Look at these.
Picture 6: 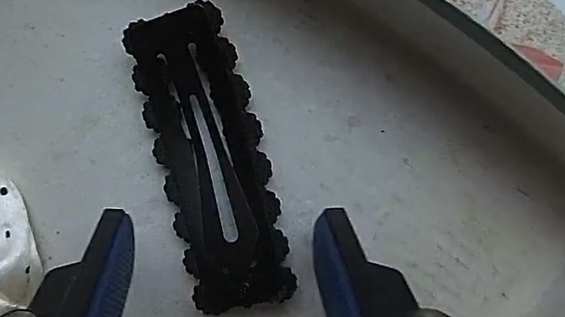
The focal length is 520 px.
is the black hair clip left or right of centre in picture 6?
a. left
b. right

a

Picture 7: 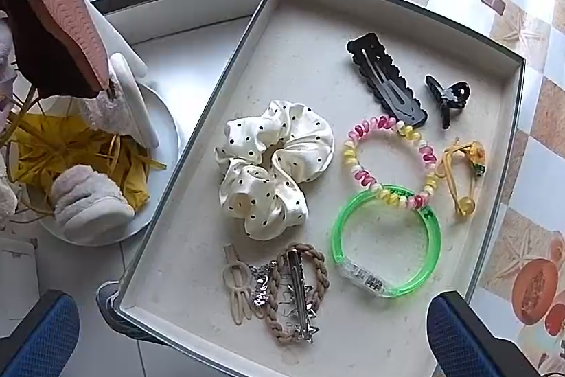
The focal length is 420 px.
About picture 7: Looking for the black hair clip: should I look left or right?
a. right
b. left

a

